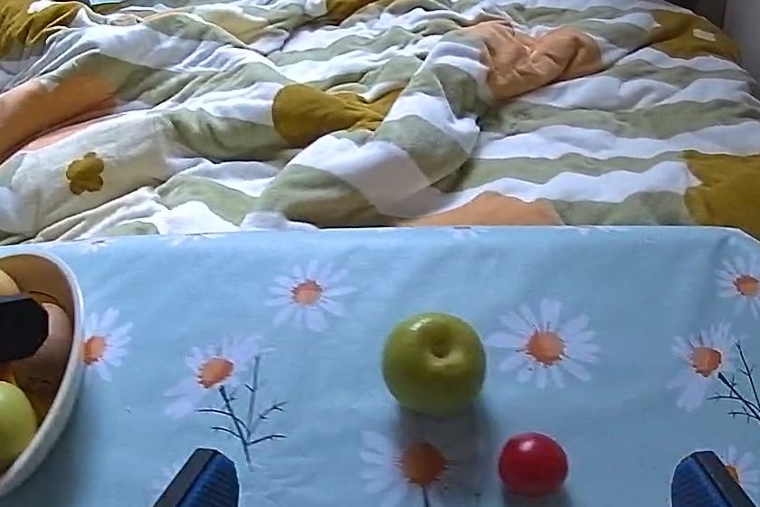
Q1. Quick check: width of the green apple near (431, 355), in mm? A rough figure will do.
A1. To fit around the green apple near (431, 355), the fingers should spread 49 mm.

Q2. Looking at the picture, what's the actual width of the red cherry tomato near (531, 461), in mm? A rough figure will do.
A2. The span of the red cherry tomato near (531, 461) from edge to edge is 33 mm.

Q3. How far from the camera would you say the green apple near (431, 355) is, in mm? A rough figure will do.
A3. By my estimate, the green apple near (431, 355) is 260 mm from the camera.

